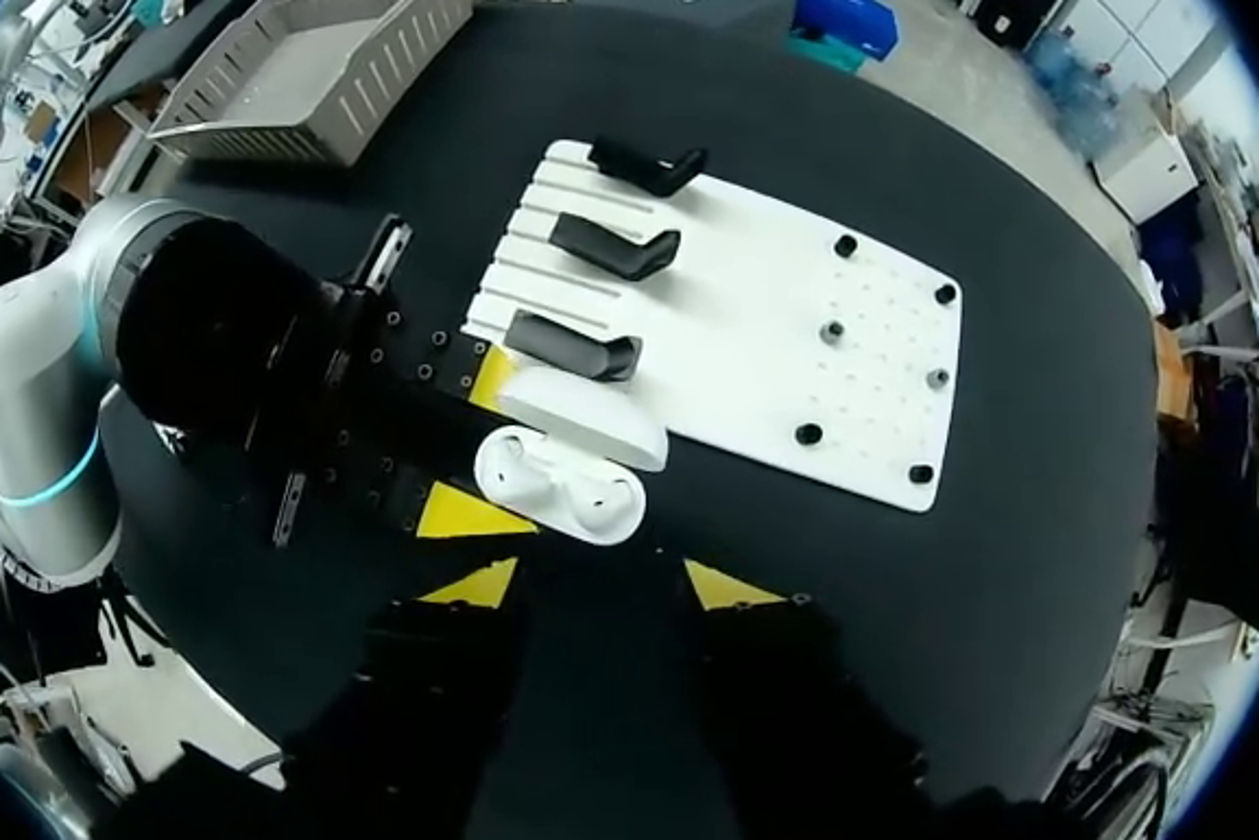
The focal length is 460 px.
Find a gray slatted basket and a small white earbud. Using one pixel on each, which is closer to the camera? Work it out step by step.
Gray slatted basket: pixel (304, 77), depth ≈ 33.6 cm
Small white earbud: pixel (601, 502), depth ≈ 11.9 cm
Compare the depths: 11.9 < 33.6
Closer to the camera: small white earbud
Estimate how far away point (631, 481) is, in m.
0.123
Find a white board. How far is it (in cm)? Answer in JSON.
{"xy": [736, 372], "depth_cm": 24.2}
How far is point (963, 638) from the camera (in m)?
0.207
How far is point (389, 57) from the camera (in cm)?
26.7
